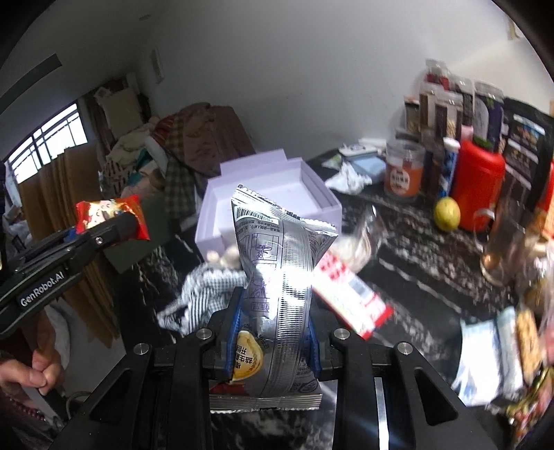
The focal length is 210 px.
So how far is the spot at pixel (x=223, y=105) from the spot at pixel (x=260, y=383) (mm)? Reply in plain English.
The 3D distance between the spot at pixel (x=223, y=105) and the spot at pixel (x=260, y=383) comes to 1260 mm.
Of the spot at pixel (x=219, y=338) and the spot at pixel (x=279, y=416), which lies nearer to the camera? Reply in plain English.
Of the spot at pixel (x=219, y=338) and the spot at pixel (x=279, y=416), the shallower in depth is the spot at pixel (x=219, y=338).
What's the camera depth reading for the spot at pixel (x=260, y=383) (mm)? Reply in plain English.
The camera depth at the spot at pixel (x=260, y=383) is 83 mm.
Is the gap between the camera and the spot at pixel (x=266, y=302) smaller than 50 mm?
No.
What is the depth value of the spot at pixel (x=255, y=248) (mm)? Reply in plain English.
The range from the camera to the spot at pixel (x=255, y=248) is 104 mm.
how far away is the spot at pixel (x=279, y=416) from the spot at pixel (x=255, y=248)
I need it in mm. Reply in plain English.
Taking depth into account, the spot at pixel (x=255, y=248) and the spot at pixel (x=279, y=416) are 176 mm apart.
